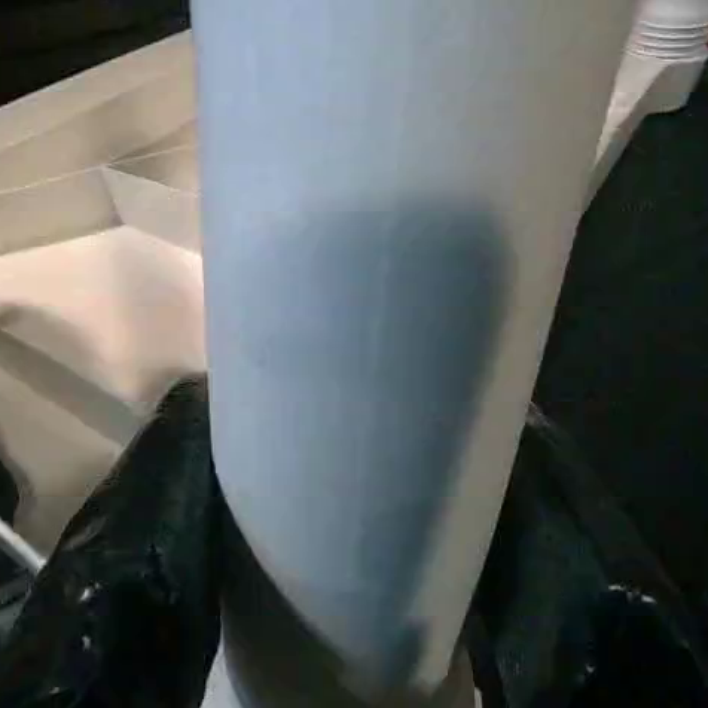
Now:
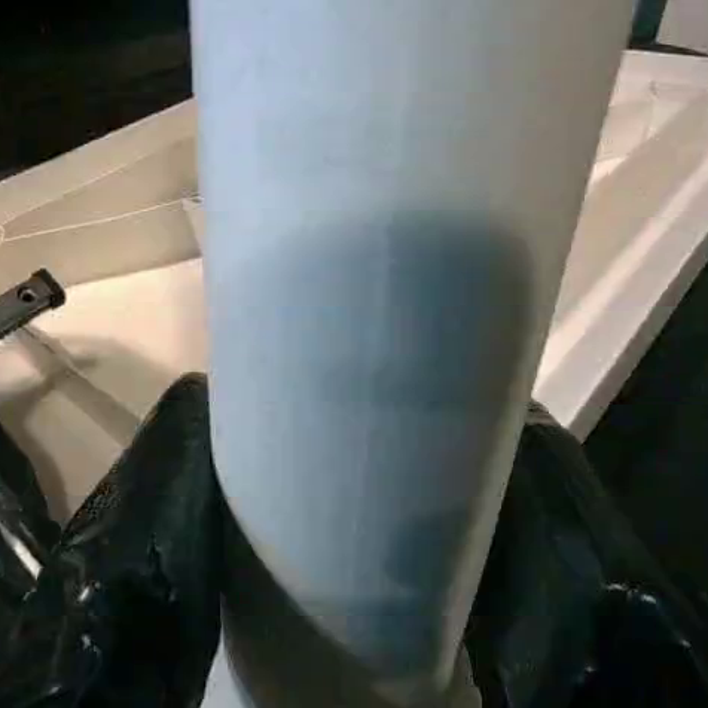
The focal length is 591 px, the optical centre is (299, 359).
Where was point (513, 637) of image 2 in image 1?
on the gripper
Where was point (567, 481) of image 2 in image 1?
on the gripper
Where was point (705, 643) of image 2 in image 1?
on the gripper
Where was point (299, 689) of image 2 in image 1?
on the gripper
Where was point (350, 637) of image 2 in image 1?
moved
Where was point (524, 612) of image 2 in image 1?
on the gripper
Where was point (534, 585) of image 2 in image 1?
on the gripper
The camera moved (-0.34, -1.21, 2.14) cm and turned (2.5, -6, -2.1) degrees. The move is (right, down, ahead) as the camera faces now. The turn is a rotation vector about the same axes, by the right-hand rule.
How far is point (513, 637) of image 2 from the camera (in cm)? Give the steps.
In image 1: it moves with the camera, so can't triangulate
Depth by eye ≈ 7.0 cm
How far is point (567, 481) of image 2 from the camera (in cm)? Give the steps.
In image 1: it moves with the camera, so can't triangulate
Depth by eye ≈ 6.8 cm
